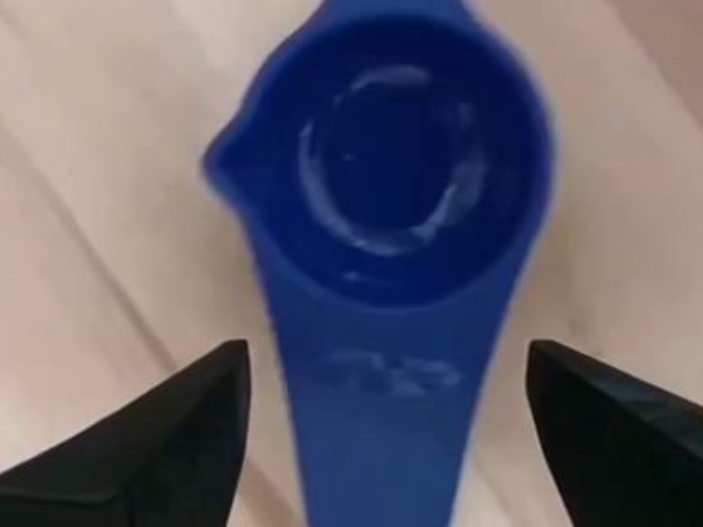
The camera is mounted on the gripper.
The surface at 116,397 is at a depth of 14.0 centimeters.
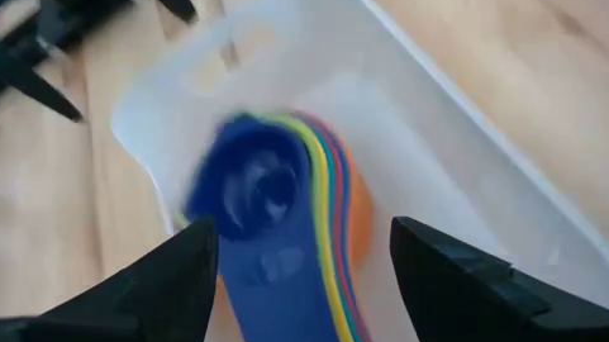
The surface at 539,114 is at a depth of 20.3 centimeters.
